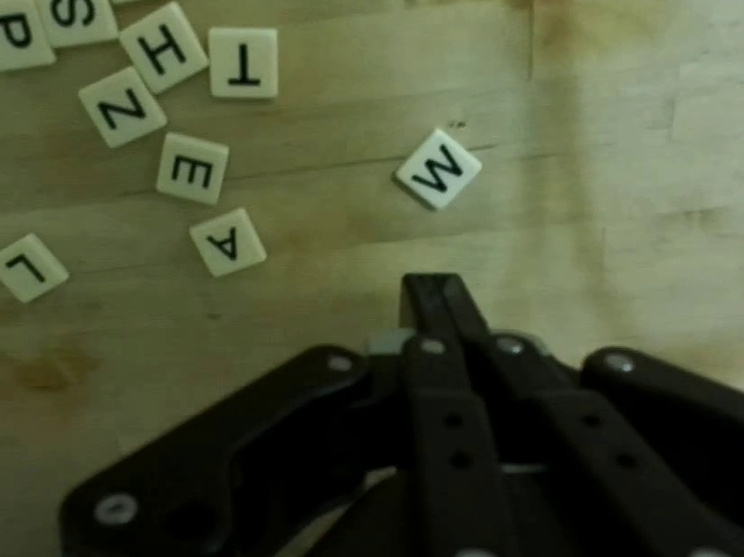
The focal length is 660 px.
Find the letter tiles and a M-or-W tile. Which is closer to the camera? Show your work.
Letter tiles: pixel (73, 6), depth ≈ 17.6 cm
M-or-W tile: pixel (438, 169), depth ≈ 19.8 cm
Compare the depths: 17.6 < 19.8
Closer: letter tiles
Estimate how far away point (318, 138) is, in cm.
19.7
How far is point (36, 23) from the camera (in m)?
0.178
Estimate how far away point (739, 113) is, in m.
0.193
